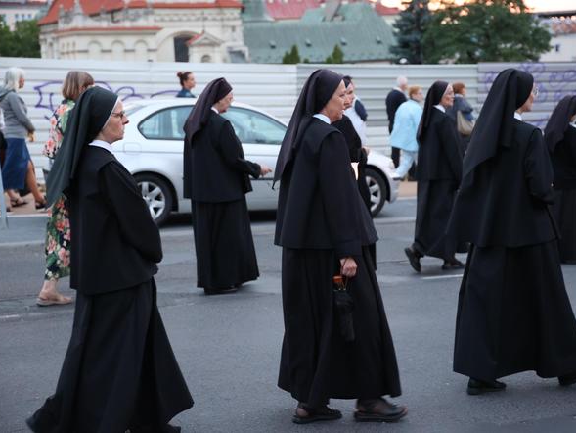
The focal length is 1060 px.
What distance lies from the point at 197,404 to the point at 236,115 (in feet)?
25.7

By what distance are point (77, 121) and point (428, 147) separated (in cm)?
544

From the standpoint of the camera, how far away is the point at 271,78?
2071cm

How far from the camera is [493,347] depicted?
19.9 feet

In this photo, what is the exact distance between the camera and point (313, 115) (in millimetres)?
5577

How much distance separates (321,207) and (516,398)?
1.69 meters

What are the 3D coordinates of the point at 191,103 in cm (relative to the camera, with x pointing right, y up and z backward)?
(-122, 142, -1332)

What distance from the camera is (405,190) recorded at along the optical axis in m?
18.0

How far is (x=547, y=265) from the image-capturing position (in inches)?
242

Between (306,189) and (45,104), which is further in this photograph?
(45,104)

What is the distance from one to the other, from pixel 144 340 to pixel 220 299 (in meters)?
4.06

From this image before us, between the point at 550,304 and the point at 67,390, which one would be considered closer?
the point at 67,390

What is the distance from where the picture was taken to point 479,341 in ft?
19.9

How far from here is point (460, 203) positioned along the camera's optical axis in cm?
637

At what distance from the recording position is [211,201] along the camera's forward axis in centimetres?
912

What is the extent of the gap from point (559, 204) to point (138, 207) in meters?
6.76

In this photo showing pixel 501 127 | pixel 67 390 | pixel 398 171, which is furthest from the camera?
pixel 398 171

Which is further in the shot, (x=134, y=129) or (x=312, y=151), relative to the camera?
(x=134, y=129)

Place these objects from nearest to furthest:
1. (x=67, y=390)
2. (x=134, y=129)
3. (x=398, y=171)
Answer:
(x=67, y=390) < (x=134, y=129) < (x=398, y=171)

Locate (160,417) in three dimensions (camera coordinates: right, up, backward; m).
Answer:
(-0.61, -0.97, -5.11)

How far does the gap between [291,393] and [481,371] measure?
3.83 feet

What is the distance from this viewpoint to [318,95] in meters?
5.55

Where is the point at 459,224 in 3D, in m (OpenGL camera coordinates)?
(1.03, -0.05, -6.33)
